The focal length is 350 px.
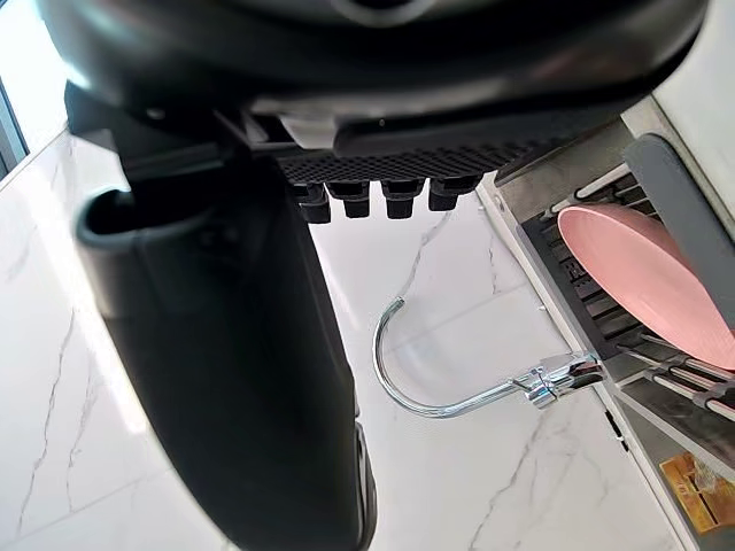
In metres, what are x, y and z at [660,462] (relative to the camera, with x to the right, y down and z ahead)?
(0.408, 0.257, 0.484)

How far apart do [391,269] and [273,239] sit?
620 mm

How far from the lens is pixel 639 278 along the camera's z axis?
1.198 feet

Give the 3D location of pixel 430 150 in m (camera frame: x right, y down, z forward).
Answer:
(0.011, -0.025, 0.067)

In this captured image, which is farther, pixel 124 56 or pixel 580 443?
pixel 580 443

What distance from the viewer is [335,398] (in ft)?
0.22

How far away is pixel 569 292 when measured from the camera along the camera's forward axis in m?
0.46

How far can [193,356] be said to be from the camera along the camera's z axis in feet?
0.17

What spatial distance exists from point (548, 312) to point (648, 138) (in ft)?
1.62

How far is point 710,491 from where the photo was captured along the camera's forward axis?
0.47 meters

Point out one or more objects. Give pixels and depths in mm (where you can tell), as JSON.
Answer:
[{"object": "plate", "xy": [649, 277], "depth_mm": 350}, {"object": "curved faucet", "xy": [462, 404]}]

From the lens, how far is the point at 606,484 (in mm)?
586

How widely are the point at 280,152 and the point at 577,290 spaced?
49.4 centimetres

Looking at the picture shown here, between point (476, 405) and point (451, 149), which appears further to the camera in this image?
point (476, 405)

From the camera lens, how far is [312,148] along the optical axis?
0.06 metres

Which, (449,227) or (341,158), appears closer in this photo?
(341,158)

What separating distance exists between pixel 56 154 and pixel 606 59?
119.4 centimetres

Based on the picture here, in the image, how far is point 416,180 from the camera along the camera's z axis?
0.378 ft
